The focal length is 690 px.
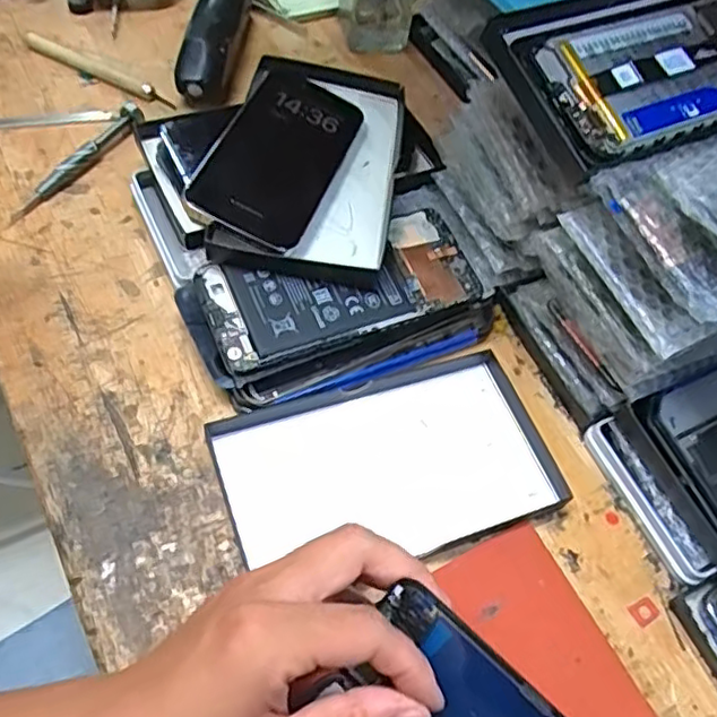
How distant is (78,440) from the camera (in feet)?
1.201

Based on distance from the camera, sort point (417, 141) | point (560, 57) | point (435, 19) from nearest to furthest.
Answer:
point (560, 57) < point (417, 141) < point (435, 19)

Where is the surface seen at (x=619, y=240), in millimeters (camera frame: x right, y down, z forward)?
(130, -59, 346)

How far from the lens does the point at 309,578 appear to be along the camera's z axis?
27.5cm

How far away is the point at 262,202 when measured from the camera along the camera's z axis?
1.318ft

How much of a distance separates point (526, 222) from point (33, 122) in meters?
0.338

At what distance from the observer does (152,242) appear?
1.448 ft

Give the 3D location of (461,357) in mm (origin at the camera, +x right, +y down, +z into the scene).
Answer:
(63, 0, 423)

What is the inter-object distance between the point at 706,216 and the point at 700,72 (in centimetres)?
10.3

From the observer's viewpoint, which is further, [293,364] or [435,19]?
[435,19]

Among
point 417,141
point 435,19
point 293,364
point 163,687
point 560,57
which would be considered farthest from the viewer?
point 435,19

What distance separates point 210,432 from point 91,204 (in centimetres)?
18.3

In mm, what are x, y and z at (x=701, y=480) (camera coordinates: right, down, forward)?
(183, 65, 370)

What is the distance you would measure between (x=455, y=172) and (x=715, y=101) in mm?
155

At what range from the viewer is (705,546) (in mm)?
368

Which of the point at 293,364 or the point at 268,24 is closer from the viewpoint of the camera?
the point at 293,364

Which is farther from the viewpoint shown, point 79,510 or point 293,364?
point 293,364

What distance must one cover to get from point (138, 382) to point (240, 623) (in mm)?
179

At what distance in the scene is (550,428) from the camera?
0.415 metres

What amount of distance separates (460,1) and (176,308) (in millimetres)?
332

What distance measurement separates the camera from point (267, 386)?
389mm

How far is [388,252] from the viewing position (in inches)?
16.45

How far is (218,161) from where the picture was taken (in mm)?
402
